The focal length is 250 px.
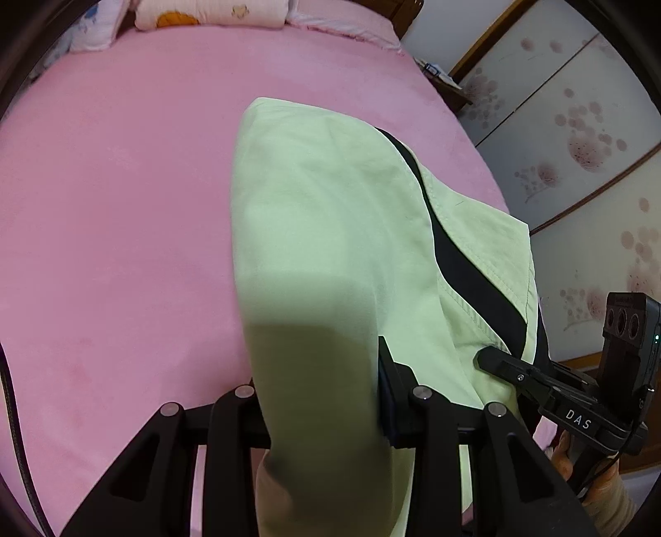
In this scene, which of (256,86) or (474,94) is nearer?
(256,86)

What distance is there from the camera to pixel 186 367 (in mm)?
211

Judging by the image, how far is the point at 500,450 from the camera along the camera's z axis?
0.046 meters

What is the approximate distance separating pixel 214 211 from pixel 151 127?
227 mm

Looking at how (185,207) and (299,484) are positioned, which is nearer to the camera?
(299,484)

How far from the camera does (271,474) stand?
73 millimetres

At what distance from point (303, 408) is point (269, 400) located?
0.012 metres

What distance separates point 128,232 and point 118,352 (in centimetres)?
14.0

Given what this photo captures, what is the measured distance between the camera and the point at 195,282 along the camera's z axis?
9.65 inches

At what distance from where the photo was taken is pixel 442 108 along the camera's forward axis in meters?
0.738

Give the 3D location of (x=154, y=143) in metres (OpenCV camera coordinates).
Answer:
(-0.268, -0.208, 0.279)

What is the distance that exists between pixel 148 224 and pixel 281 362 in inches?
10.80

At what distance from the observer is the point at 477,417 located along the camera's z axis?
0.066 m

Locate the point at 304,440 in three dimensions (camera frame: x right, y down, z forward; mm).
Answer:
(-8, 55, 74)

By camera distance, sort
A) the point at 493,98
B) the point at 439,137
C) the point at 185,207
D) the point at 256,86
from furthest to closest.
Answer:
1. the point at 493,98
2. the point at 439,137
3. the point at 256,86
4. the point at 185,207

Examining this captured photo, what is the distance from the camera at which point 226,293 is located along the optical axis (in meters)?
0.254

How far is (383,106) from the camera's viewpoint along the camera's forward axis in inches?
21.53
